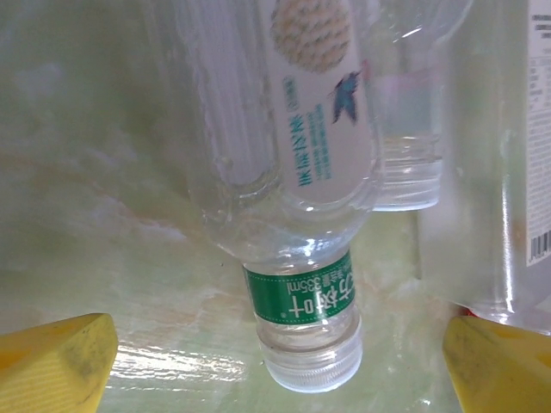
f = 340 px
From the camera's view, to catch the green label at (308, 297) before it topples sideways into the barcode label at (540, 245), put the support on its left or right side?
(1) right
(2) left
1
If a second camera were placed far out along the first camera's view direction, facing back at it, which object would it see as closer, the green label at (308, 297) or the barcode label at (540, 245)?
(1) the green label
(2) the barcode label
2
After rotating the frame by 180°, which direction from the barcode label at (540, 245), right or left, would you look to find the green label at (308, 297)?
(1) right
(2) left
1
Making a collage where they overlap and the real depth order is kept, which of the green label at (308, 297) or the barcode label at (540, 245) goes in front?
(1) the barcode label
(2) the green label
2
